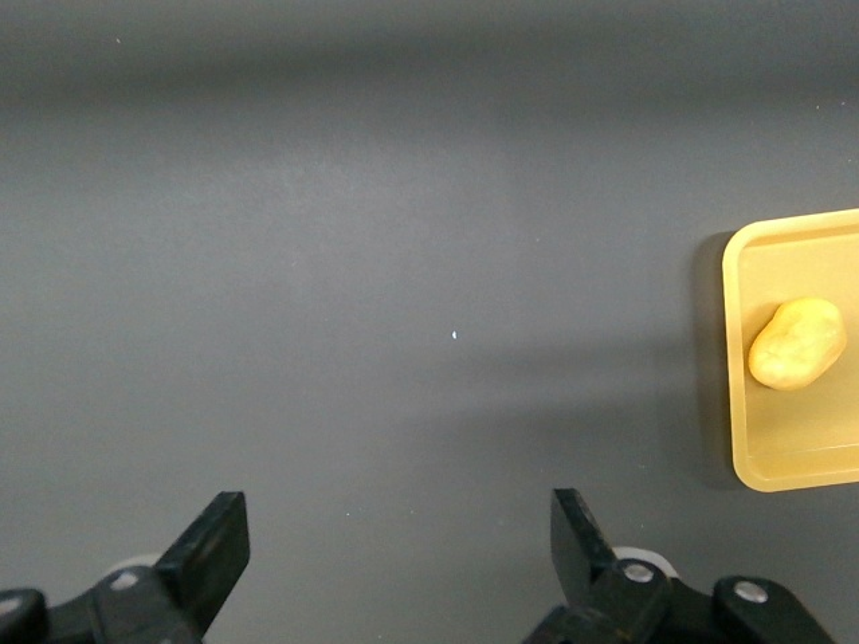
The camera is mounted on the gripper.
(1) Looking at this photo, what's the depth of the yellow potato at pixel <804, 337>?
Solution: In this image, the depth of the yellow potato at pixel <804, 337> is roughly 471 millimetres.
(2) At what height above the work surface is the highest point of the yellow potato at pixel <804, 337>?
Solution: Measured up from the work surface, the highest point of the yellow potato at pixel <804, 337> is at 50 millimetres.
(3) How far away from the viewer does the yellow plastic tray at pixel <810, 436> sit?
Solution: From the viewpoint of this photo, the yellow plastic tray at pixel <810, 436> is 527 millimetres away.
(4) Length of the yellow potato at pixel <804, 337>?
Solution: The maximum extent of the yellow potato at pixel <804, 337> is roughly 91 millimetres.
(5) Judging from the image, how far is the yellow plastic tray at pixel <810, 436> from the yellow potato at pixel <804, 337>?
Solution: Straight-line distance, the yellow plastic tray at pixel <810, 436> to the yellow potato at pixel <804, 337>: 126 millimetres.
